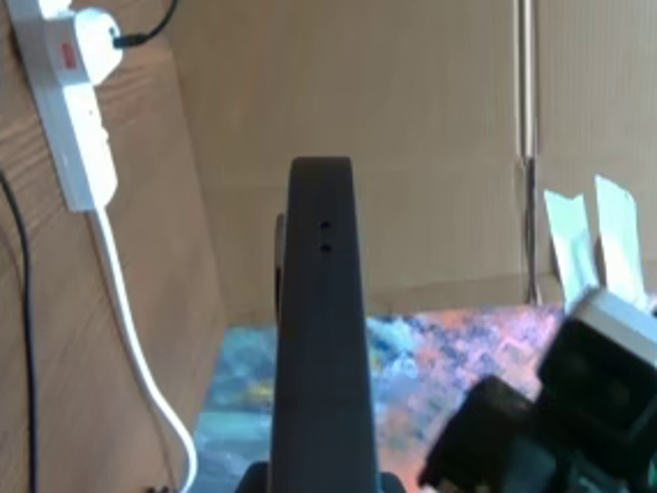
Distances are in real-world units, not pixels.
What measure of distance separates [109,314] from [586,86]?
0.65 m

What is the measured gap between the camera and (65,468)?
54.5cm

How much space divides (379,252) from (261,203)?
17.7 cm

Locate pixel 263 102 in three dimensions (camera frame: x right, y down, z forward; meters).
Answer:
(-0.083, -0.185, 0.966)

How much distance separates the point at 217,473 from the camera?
1.18m

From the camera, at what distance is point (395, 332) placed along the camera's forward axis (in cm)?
111.3

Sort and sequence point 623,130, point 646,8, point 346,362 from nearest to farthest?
point 346,362
point 646,8
point 623,130

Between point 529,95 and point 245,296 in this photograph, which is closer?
point 529,95

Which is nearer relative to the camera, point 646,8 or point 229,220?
point 646,8

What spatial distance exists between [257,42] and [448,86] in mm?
248

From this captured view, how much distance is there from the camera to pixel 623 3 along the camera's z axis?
35.66 inches

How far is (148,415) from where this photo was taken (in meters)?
0.72

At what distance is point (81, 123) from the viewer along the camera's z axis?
1.865 feet

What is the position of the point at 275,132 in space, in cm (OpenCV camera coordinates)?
(-6.9, -14.9, 98.3)

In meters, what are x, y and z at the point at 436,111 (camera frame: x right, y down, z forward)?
(0.140, -0.174, 0.968)

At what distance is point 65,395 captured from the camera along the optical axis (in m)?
0.56

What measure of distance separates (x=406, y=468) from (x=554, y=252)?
433mm

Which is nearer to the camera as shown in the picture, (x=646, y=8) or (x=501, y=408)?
(x=501, y=408)

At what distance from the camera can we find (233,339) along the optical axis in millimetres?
1118

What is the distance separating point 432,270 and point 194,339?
0.35 meters

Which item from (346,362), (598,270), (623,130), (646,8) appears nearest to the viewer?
(346,362)

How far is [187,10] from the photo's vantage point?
923 millimetres

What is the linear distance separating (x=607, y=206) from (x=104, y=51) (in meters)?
0.73
